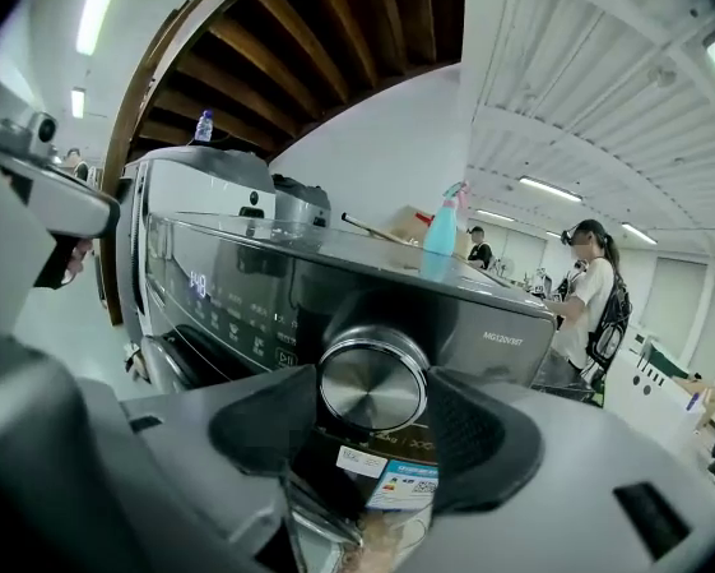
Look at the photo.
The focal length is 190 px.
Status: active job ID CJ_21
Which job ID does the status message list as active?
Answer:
The active job ID is CJ_21.
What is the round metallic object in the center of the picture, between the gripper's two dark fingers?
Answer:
It is the control knob of an appliance.
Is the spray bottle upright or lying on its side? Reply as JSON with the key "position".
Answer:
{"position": "upright"}
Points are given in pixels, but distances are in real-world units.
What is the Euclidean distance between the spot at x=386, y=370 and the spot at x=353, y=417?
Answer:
Somewhere around 39 mm.
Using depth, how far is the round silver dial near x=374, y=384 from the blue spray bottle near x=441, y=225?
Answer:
Close to 469 mm.
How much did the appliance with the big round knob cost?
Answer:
Can't tell from the photo.
